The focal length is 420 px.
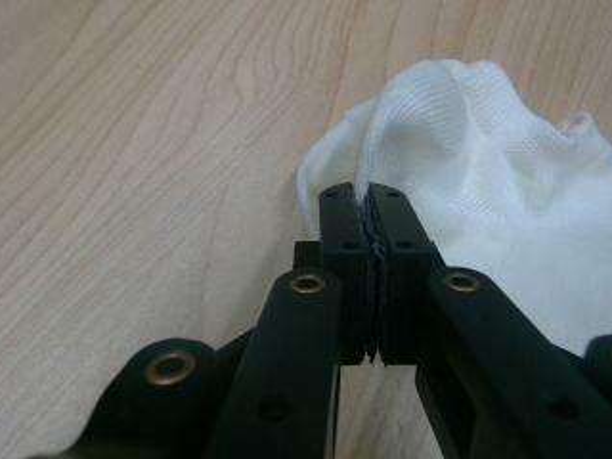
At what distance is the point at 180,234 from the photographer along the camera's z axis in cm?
12.8

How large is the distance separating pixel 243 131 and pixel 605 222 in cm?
11.9

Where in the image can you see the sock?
(519,211)

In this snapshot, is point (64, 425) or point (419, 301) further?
point (64, 425)

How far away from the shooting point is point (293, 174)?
0.441ft

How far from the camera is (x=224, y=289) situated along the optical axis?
12.1 centimetres

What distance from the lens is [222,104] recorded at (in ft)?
0.487

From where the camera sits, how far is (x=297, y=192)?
0.427 feet

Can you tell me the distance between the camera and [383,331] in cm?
8.3

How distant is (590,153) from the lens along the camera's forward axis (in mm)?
127

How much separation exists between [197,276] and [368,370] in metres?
0.055

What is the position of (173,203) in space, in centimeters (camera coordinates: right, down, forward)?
(-4.1, -0.8, 13.3)

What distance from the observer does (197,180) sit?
13.6 centimetres

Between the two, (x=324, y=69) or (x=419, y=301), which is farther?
(x=324, y=69)

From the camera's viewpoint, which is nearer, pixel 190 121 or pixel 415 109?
pixel 415 109

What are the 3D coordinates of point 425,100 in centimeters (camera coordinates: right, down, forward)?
(3.1, -3.4, 10.7)

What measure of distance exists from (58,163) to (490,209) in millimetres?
138

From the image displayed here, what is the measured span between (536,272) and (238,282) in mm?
85
